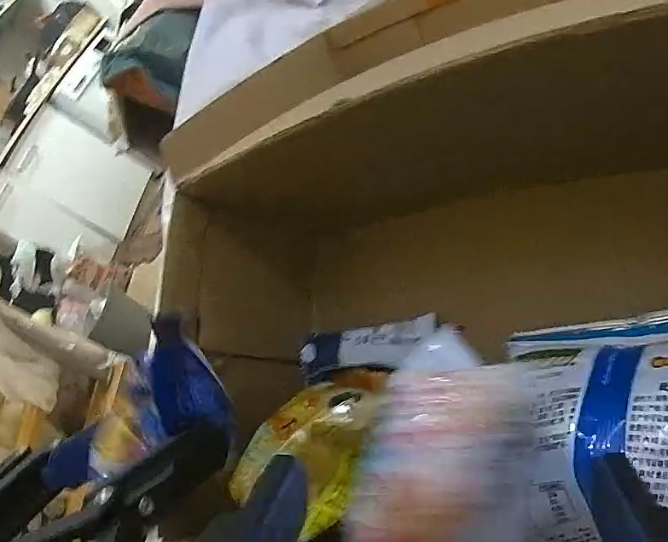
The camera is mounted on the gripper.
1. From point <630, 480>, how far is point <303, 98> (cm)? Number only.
32.2
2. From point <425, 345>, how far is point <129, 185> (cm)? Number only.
279.4
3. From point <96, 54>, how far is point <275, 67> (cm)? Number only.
284.0
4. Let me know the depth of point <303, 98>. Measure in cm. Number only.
35.1
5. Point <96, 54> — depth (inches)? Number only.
101.8
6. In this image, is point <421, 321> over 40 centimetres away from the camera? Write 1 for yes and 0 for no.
0
